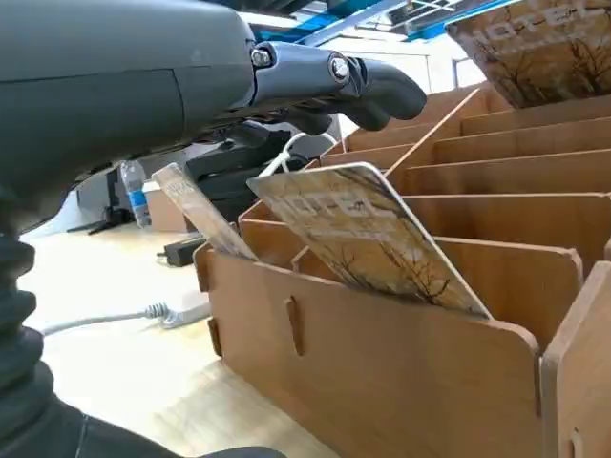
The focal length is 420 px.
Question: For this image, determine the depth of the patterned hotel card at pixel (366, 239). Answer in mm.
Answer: About 92 millimetres from the camera.

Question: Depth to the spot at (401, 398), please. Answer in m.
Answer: Roughly 0.11 metres.

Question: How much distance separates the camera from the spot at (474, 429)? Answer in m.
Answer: Depth: 0.09 metres.

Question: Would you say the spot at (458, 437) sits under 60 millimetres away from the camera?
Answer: No

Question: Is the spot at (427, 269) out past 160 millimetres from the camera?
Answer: No

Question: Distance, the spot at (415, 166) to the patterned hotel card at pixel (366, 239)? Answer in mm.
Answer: It's about 99 millimetres.

